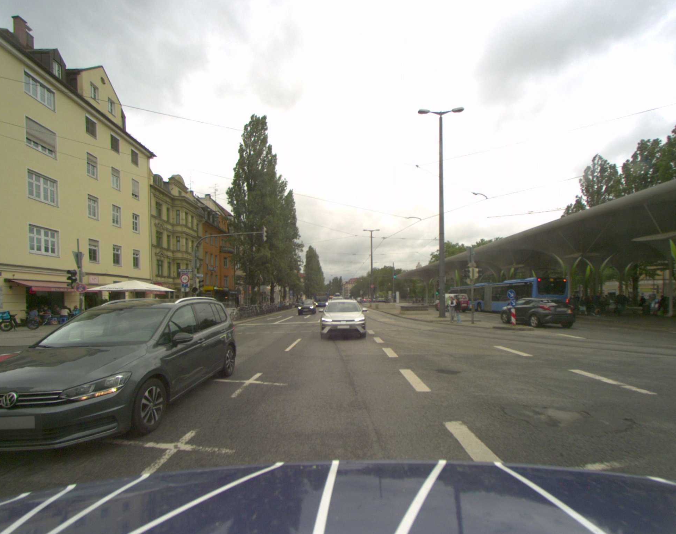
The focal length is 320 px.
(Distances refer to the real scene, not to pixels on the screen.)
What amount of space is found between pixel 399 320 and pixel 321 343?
12.4 metres

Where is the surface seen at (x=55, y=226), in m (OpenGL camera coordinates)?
(-20.46, 2.79, -23.23)

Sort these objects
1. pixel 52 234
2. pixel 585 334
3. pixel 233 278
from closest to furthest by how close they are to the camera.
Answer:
pixel 585 334 < pixel 52 234 < pixel 233 278

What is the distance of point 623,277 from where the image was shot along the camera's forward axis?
44.2 metres

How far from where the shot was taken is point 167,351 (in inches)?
163

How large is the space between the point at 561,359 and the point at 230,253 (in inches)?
2157

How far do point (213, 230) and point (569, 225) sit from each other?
157ft

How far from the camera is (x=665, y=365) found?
788 centimetres

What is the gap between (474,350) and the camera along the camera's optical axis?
1010 centimetres

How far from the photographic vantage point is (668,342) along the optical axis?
1203 cm

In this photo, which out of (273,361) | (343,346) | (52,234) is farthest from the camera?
(52,234)

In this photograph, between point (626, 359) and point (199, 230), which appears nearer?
point (626, 359)

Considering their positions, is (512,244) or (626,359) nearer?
(626,359)

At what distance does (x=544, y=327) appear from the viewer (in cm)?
1481

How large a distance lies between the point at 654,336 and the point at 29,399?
2051 cm

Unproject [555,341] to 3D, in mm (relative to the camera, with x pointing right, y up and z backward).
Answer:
(8519, -2941, -12168)

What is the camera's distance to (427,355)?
9243 millimetres

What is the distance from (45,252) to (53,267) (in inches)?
43.0

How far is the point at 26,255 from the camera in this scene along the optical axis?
68.2ft

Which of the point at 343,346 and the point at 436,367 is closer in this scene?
the point at 436,367

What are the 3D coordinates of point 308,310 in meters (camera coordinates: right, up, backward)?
(-3.13, -4.60, -32.66)

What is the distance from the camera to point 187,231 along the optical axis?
4116cm

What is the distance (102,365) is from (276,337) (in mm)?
10956
